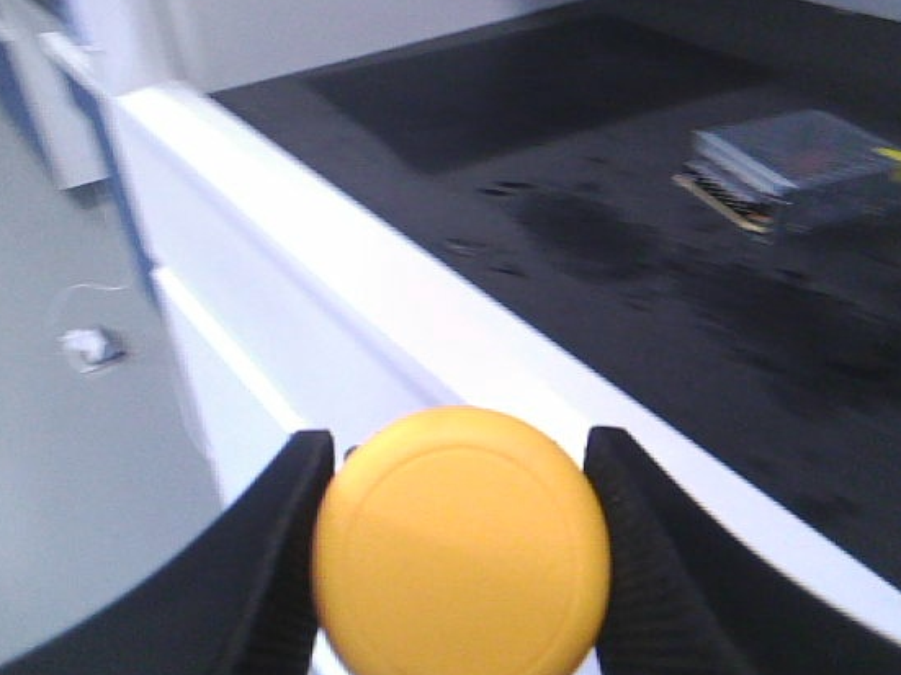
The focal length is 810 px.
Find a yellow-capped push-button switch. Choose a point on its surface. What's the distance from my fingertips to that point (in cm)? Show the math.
Where the fingertips would meet: at (458, 489), depth ≈ 12.0 cm
Yellow-capped push-button switch: at (461, 535), depth ≈ 10.2 cm
Forward = object depth − fingertip depth = 10.2 − 12.0 = -1.8 cm
Right of the fingertips ≈ 0.0 cm
Down from the fingertips ≈ 0.1 cm
Total distance = √(forward² + right² + down²) = √((-1.8)² + 0.0² + 0.1²) = 1.8 cm
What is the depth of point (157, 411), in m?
1.745
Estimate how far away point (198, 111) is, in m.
0.735
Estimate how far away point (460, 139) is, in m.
0.696
